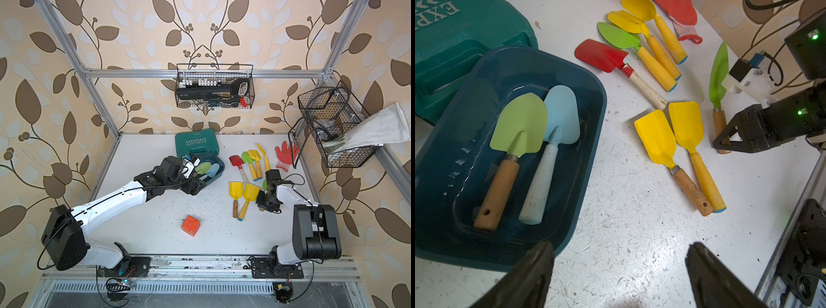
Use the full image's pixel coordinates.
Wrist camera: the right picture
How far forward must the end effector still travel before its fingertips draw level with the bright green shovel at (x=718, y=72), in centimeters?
about 29.6 cm
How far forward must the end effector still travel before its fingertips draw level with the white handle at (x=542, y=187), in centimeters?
about 11.7 cm
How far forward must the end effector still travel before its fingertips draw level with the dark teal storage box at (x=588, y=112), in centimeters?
about 22.5 cm
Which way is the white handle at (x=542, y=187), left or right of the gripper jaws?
left
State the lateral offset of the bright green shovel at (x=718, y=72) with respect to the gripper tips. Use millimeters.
186 mm to the right
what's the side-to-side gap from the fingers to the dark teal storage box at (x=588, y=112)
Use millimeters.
54 mm to the left
